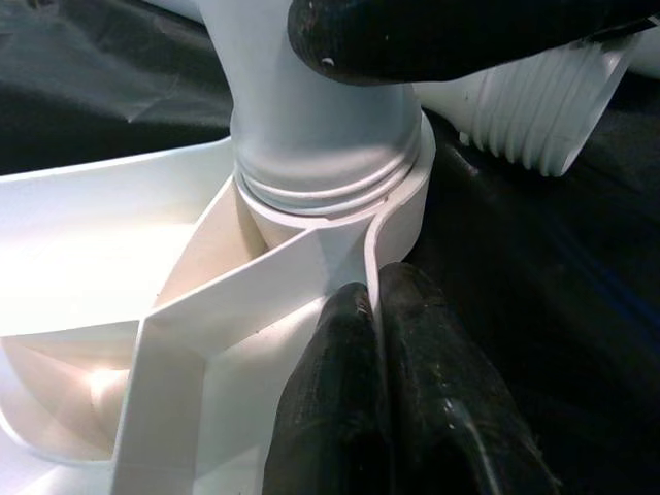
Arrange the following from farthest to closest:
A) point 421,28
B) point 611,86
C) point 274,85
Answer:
point 611,86
point 274,85
point 421,28

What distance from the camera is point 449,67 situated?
0.218 feet

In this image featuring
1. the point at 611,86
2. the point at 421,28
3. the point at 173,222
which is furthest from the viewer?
the point at 173,222

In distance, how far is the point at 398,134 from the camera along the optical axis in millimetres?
99

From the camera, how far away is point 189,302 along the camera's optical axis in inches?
4.84

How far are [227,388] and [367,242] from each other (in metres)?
0.074

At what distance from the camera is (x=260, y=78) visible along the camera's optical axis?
8.4 cm

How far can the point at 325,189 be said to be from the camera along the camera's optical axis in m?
0.102

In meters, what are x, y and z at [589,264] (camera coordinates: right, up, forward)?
(0.083, -0.006, 0.134)

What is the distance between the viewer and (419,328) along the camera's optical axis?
0.068 m

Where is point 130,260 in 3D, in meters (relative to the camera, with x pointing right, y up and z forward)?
(-0.086, -0.006, 0.178)

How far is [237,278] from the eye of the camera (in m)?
0.120

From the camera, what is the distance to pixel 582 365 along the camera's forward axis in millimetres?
116

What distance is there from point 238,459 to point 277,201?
3.04 inches

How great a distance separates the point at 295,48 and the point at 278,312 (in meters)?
0.085

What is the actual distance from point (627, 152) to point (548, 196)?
38 mm

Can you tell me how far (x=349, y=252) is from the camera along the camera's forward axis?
0.113 m

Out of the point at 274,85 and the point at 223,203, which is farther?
the point at 223,203

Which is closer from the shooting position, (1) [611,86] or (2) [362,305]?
(2) [362,305]

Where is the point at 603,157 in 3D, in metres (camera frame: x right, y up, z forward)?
(0.101, 0.033, 0.155)

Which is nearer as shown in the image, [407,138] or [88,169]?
[407,138]

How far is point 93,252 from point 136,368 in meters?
0.088

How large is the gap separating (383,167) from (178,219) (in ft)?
0.362
